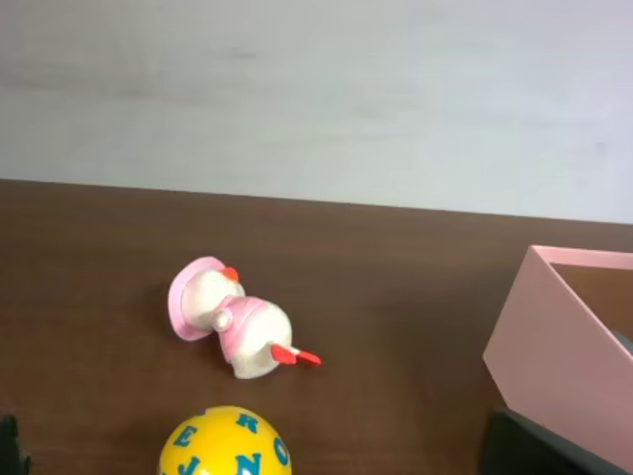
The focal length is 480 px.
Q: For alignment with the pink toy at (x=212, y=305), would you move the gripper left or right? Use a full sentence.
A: To center on the pink toy at (x=212, y=305), the arm must translate left.
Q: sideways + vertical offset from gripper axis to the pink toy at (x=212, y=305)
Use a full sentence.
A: In the gripper's frame, pointing the fingers straight at the pink toy at (x=212, y=305) calls for a shift of 33 mm left and 106 mm down.
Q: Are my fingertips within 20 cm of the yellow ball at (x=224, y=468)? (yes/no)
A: Yes
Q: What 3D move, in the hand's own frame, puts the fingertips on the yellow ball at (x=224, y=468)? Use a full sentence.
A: The fingertips will meet the yellow ball at (x=224, y=468) after a gripper-frame move of 15 mm left, 109 mm down and 88 mm forward.
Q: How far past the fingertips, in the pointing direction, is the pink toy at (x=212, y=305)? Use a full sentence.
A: The axial distance from the jaws to the pink toy at (x=212, y=305) is 231 mm.
